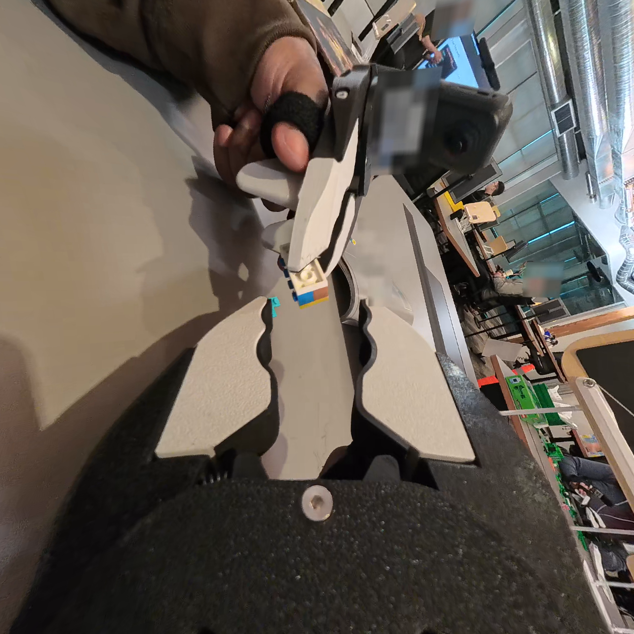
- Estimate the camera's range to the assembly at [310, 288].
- 130 millimeters
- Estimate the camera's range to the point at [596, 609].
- 42 millimeters
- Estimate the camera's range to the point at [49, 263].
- 122 millimeters
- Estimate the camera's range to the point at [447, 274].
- 3875 millimeters
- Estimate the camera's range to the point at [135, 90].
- 194 millimeters
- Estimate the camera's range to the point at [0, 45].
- 141 millimeters
